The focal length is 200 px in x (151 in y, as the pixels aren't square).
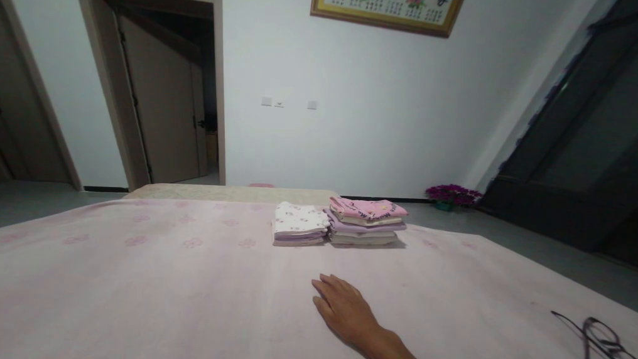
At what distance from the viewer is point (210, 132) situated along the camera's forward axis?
2.493 meters

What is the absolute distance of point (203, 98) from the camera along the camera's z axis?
7.349ft

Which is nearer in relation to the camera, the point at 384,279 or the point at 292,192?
the point at 384,279

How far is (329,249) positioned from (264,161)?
5.249ft

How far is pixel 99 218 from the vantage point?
54.1 centimetres

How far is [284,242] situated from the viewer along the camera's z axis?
53.2 centimetres

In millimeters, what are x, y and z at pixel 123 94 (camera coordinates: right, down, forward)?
(-1577, -915, 1446)

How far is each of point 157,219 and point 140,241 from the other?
13.7 centimetres

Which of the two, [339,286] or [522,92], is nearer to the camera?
[339,286]

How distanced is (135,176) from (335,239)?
7.372 feet

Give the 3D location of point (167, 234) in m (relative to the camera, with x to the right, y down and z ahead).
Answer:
(-0.450, 0.215, 0.511)

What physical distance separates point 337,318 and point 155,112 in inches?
95.40

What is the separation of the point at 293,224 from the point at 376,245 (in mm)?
280

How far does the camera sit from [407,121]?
6.545 feet

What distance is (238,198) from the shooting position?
0.856 metres

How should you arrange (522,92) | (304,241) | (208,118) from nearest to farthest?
(304,241) → (522,92) → (208,118)

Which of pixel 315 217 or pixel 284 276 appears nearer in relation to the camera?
pixel 284 276

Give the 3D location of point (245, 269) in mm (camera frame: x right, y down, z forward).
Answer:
(-174, 283, 425)

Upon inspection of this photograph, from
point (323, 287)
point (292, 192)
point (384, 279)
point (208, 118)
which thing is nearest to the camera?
point (323, 287)

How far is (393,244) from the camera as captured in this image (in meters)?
0.645

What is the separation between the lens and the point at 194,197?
0.817 meters

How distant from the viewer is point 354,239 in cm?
59.5

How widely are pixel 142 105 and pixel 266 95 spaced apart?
45.32 inches
